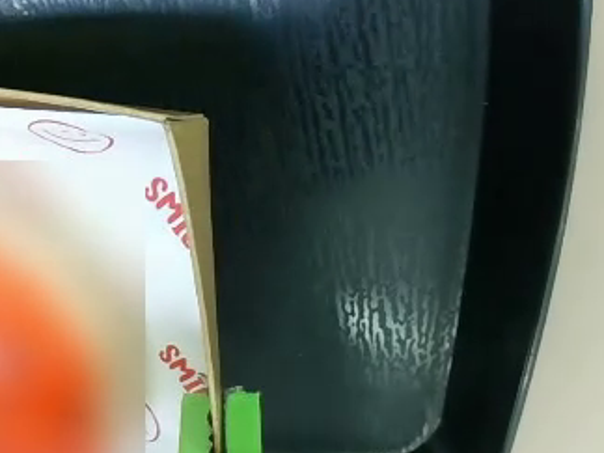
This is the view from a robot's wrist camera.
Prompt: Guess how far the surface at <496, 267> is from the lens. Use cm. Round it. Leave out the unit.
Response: 19

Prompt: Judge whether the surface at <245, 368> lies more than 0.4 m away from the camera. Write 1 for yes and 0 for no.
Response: 0

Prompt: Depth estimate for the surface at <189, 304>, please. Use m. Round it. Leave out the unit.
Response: 0.14

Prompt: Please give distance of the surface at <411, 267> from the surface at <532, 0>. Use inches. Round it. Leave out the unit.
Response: 3

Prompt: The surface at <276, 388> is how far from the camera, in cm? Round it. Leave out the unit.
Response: 23

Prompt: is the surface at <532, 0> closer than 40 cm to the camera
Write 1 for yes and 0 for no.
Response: 1

